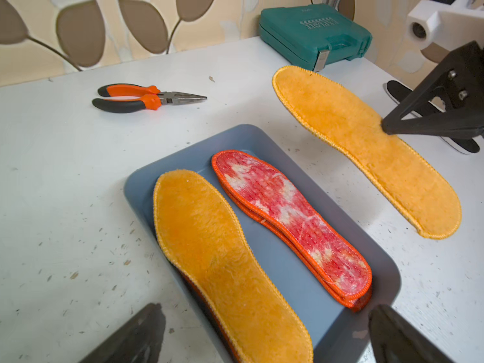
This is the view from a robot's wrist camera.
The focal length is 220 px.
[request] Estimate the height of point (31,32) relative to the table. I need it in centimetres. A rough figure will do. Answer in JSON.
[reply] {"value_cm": 4}
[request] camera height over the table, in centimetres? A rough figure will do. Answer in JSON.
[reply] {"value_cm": 25}
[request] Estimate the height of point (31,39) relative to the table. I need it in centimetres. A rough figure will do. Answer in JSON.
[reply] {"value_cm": 4}
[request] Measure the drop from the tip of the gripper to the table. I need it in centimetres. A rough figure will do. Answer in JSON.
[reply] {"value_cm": 14}
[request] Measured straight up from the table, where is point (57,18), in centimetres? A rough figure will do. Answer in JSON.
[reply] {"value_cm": 6}
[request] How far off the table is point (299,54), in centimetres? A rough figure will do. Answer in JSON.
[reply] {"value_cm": 3}
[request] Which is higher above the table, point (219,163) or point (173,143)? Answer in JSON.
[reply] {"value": "point (219,163)"}
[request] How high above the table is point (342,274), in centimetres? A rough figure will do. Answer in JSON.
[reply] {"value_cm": 2}
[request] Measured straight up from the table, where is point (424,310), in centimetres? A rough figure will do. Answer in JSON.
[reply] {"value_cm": 0}
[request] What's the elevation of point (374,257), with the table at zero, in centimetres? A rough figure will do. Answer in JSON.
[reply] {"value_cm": 3}
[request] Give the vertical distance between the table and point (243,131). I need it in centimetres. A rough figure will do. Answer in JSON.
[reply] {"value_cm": 3}
